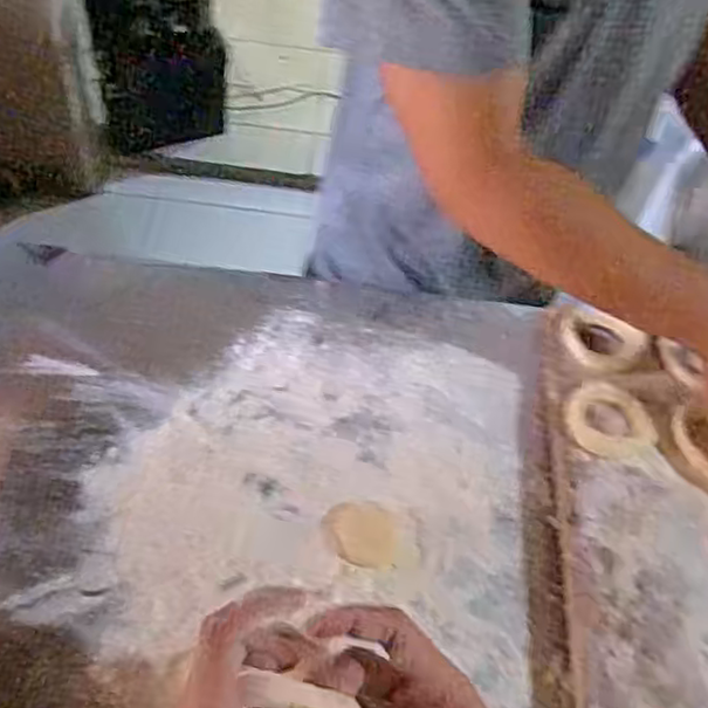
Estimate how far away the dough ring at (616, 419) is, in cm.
64.5
